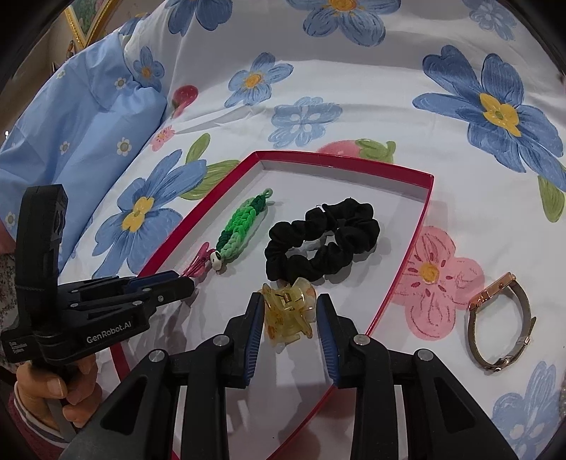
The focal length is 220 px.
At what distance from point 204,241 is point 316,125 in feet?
0.681

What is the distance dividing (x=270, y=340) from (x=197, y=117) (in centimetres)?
46.0

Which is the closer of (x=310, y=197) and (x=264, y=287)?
(x=264, y=287)

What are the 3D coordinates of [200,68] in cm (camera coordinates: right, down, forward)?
(-20.2, -40.4, 35.2)

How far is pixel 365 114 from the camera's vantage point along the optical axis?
227mm

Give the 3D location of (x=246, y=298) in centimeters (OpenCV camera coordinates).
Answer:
(-3.2, 4.4, 16.6)

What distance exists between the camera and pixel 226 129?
0.333m

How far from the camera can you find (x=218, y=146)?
0.318 metres

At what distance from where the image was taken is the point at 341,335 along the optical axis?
0.082m

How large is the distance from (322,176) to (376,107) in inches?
5.24

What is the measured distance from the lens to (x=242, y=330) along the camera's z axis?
8.4 centimetres

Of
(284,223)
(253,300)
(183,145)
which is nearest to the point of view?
(253,300)

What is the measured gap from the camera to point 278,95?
0.988 feet

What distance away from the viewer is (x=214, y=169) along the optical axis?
289 millimetres

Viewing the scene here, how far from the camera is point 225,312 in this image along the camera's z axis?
0.165 m

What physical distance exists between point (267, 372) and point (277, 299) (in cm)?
5.2

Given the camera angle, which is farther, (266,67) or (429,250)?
(266,67)
